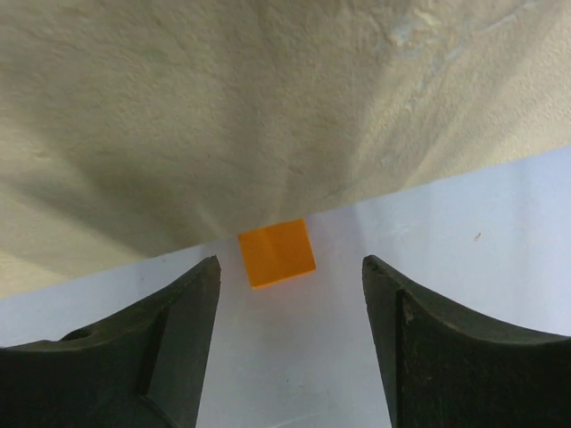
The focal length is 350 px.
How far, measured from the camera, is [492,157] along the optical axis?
0.408 feet

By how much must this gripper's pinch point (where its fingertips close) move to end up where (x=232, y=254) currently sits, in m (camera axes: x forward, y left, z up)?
(0.010, 0.026, 0.000)

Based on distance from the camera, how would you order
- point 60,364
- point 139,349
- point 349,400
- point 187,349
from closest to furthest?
1. point 60,364
2. point 139,349
3. point 187,349
4. point 349,400

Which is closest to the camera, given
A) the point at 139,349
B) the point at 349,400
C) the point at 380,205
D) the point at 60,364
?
the point at 60,364

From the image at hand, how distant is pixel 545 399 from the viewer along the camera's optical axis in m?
0.04

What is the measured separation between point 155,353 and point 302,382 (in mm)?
89

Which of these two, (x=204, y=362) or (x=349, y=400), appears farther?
(x=349, y=400)

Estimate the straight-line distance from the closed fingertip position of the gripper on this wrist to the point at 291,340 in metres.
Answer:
0.04

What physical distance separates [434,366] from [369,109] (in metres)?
0.06

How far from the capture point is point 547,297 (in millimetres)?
170

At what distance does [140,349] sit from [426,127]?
8.4 cm

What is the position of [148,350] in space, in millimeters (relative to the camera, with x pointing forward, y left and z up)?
(74, 30, -28)

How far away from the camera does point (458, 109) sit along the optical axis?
0.09 m

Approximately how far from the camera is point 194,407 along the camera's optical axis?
0.351 ft

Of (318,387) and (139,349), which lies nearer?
(139,349)

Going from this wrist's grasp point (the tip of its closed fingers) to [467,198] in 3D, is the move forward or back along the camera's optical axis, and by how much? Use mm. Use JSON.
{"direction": "forward", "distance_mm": 33}

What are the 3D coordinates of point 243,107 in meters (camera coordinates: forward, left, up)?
(0.062, 0.009, 0.020)

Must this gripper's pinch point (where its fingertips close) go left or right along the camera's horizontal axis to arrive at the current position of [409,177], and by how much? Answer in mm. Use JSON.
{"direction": "right", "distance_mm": 41}

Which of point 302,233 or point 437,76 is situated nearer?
point 437,76

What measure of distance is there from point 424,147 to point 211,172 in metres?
0.06

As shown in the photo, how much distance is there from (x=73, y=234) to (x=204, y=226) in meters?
0.03

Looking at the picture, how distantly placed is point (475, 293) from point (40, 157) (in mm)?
177

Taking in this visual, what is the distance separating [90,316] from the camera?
14.0 centimetres

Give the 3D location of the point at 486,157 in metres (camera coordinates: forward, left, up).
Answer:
(0.123, -0.069, 0.022)

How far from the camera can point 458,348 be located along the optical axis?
0.06 meters

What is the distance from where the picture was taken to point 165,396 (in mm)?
83

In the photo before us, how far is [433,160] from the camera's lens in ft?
0.36
